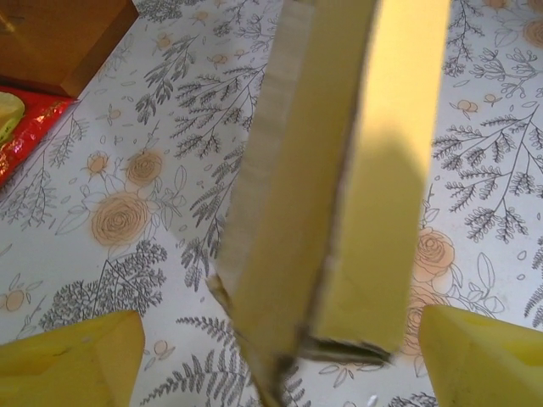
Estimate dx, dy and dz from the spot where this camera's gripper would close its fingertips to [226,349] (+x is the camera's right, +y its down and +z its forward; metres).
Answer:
(-0.028, 0.045, 0.086)

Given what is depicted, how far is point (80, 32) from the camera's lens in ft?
0.97

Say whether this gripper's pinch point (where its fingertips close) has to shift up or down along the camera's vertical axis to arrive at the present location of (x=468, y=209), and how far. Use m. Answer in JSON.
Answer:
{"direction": "up", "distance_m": 0.031}

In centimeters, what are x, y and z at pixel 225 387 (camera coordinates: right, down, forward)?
(-2.6, 9.5, 17.1)

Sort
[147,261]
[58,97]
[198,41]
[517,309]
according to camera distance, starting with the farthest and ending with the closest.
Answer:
1. [198,41]
2. [58,97]
3. [147,261]
4. [517,309]

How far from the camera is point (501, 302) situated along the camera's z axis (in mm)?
177

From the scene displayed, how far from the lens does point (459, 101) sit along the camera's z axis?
241mm

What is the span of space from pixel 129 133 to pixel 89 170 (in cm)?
4.1

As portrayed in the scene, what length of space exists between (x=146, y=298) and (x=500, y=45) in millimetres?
324

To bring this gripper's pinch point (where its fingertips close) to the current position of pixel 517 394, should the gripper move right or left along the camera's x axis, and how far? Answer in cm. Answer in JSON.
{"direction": "right", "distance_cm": 4.0}

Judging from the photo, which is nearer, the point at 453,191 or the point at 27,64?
the point at 453,191

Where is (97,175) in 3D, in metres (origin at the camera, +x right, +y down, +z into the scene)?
(-0.130, -0.021, 0.242)

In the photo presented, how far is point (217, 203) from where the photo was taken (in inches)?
8.73

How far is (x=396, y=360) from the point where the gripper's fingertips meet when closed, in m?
0.11

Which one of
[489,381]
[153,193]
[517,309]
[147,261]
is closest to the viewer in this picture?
[489,381]

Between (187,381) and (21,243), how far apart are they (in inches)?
5.91

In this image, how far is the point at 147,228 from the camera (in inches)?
8.59

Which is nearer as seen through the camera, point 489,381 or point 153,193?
point 489,381

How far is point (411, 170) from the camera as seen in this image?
7.1 centimetres

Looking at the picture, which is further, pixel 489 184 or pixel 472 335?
pixel 489 184

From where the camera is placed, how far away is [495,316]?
0.17 metres

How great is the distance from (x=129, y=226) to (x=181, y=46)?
18.0cm

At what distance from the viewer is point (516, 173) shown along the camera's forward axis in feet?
0.69

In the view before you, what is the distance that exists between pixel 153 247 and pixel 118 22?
23.0 cm

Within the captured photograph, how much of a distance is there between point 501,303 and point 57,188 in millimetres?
296

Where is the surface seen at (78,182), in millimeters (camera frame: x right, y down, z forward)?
(-144, -16, 241)

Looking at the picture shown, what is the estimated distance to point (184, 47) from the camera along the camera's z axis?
0.983 ft
